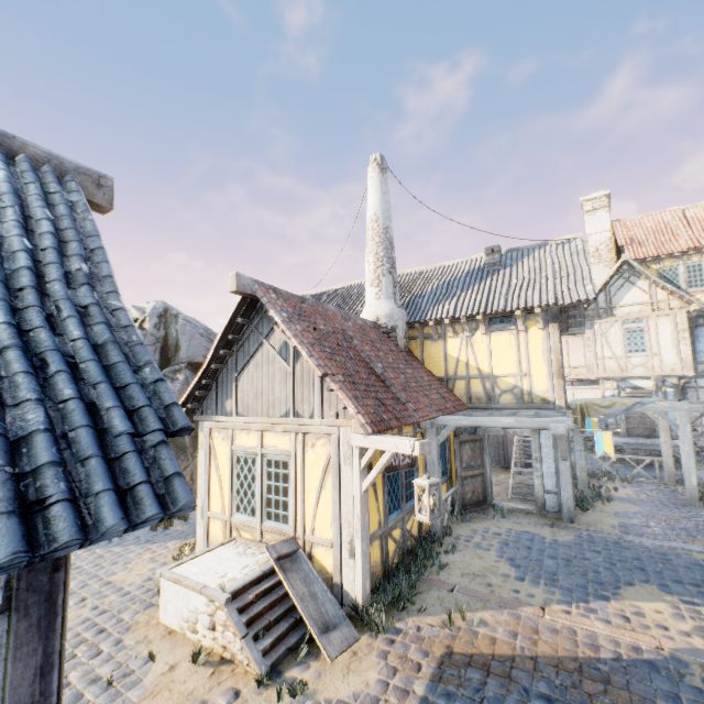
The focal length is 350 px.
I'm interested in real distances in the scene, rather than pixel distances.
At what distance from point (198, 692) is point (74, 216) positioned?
220 inches

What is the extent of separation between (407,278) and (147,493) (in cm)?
1420

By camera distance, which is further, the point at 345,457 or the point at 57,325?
the point at 345,457

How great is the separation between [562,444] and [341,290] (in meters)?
11.7

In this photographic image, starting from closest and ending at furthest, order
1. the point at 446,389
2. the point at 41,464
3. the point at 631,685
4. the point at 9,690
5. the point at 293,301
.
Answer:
the point at 41,464 → the point at 9,690 → the point at 631,685 → the point at 293,301 → the point at 446,389

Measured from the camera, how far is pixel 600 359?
18.3 m

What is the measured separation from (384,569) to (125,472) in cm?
596

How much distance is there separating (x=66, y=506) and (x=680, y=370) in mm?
22266

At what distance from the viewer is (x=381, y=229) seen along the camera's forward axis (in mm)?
12297

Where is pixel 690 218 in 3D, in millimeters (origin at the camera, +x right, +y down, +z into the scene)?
(17447, -6894, 18156)

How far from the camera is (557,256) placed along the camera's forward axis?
1187 centimetres

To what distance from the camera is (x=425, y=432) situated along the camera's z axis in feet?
29.2

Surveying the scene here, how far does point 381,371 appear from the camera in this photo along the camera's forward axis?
8.04m

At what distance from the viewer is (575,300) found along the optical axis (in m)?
9.42

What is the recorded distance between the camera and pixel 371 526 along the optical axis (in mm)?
6250

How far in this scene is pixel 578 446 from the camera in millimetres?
11953

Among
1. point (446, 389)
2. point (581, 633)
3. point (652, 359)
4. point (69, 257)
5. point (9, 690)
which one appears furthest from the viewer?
point (652, 359)

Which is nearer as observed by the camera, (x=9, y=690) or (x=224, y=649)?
(x=9, y=690)

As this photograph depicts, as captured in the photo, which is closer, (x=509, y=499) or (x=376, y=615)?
(x=376, y=615)

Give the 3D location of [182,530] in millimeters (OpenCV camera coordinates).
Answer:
(-4545, 4781, 9414)

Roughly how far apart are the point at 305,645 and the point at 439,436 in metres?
5.10

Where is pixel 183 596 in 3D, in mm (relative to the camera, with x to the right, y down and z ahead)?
(-2603, 3773, 5426)

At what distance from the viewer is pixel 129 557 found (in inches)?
313
